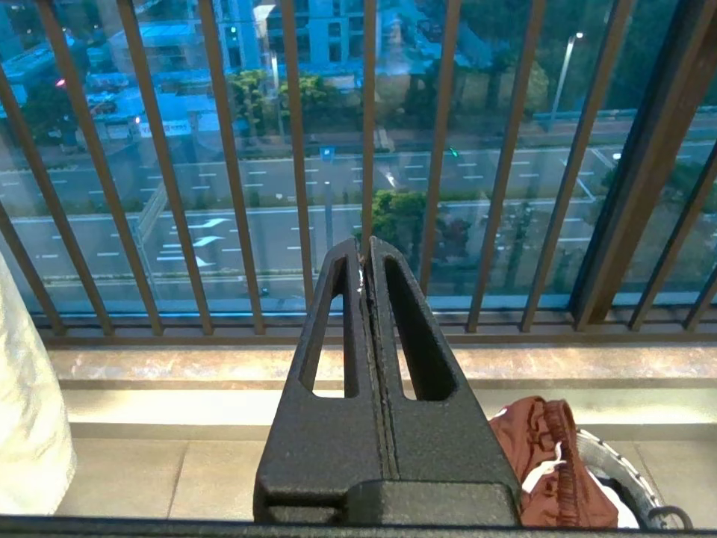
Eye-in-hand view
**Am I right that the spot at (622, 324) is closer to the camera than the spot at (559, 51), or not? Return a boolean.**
False

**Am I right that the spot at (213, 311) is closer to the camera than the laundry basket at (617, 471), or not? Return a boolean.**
False

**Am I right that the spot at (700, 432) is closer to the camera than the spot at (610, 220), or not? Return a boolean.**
False

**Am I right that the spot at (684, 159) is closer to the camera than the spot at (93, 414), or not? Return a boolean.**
True

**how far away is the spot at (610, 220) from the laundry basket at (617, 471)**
0.489 m

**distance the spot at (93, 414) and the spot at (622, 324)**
1.357 m

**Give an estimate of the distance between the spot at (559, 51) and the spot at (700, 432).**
1.067 m

